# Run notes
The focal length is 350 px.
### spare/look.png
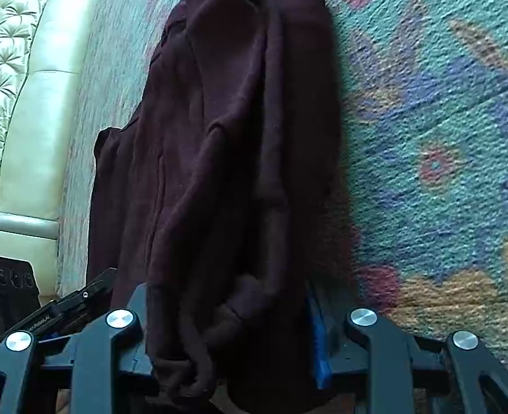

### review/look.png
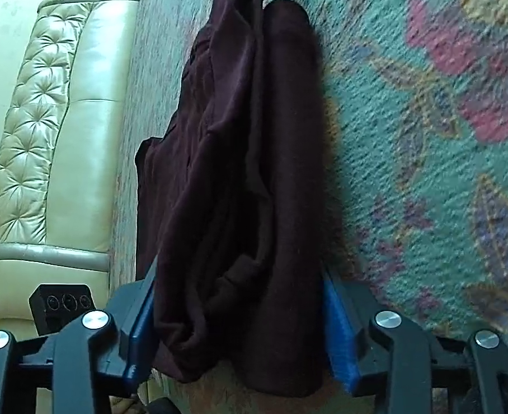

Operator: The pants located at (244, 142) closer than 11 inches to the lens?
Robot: Yep
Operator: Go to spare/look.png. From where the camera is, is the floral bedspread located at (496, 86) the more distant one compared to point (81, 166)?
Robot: Nope
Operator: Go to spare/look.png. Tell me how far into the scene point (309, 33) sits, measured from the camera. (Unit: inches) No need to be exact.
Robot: 4 inches
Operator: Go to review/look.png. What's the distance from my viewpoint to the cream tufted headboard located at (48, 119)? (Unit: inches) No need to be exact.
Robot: 48 inches
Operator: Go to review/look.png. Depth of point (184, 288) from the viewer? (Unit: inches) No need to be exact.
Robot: 4 inches
